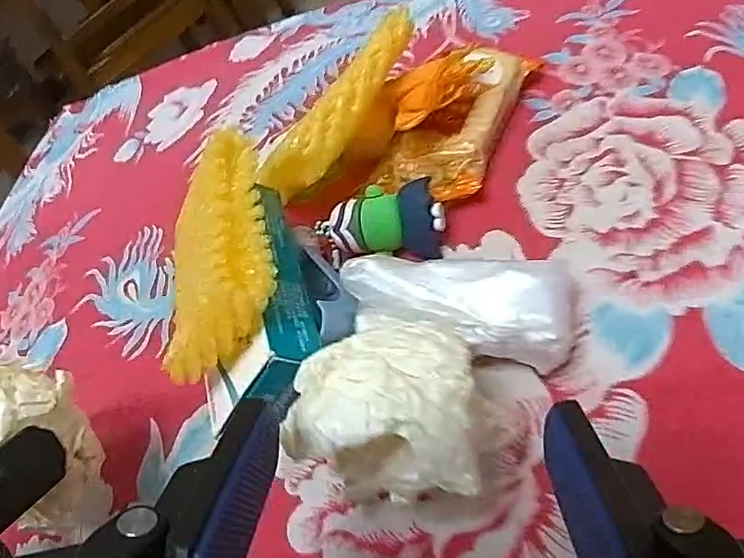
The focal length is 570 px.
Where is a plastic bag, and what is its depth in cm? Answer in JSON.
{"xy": [509, 309], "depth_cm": 16.4}
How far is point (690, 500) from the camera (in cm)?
13.8
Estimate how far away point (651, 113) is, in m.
0.232
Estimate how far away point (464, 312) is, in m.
0.168
